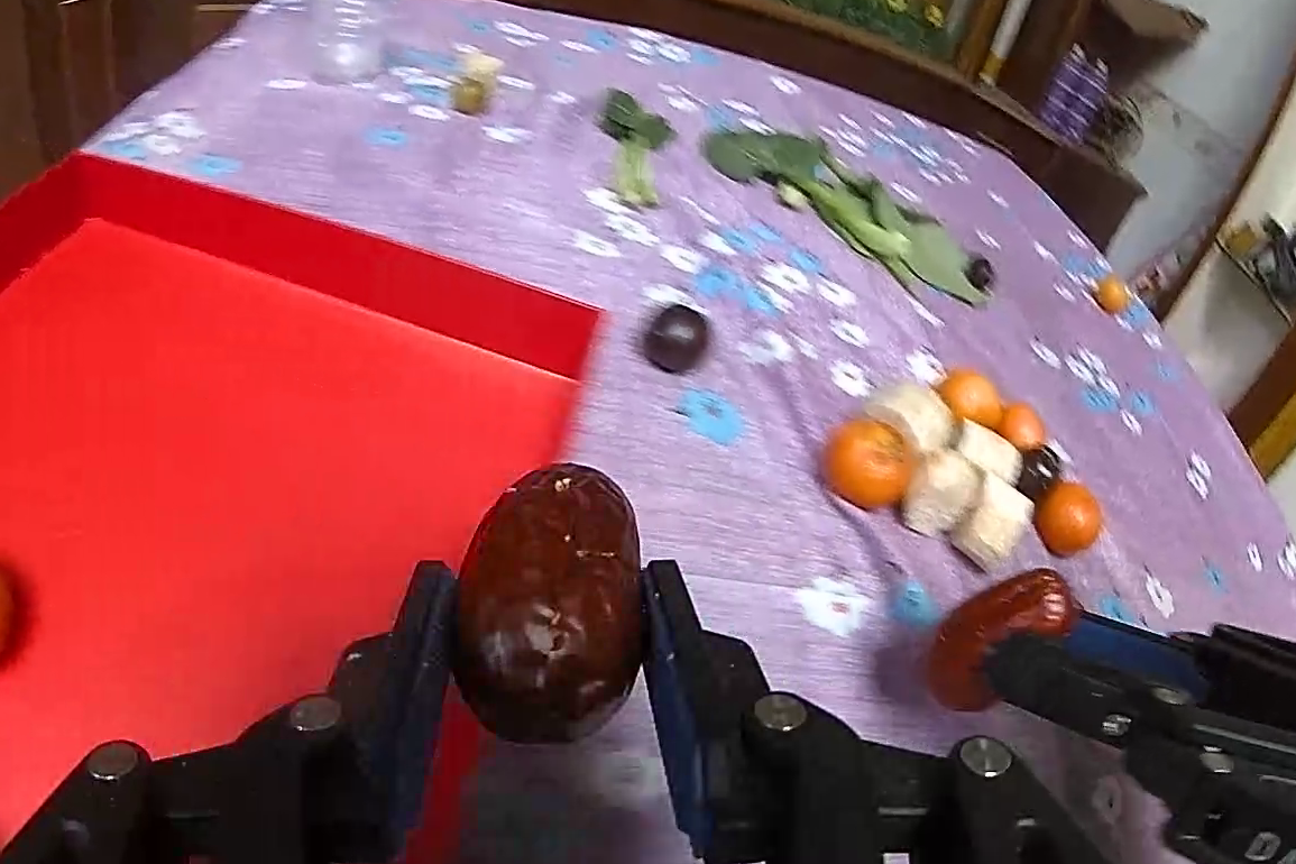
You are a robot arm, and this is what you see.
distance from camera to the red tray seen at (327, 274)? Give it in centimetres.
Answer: About 24.8cm
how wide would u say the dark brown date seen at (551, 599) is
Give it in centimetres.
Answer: About 3.1cm
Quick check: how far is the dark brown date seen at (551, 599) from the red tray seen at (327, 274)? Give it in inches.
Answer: About 7.3in
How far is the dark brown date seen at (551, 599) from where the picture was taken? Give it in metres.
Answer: About 0.101m
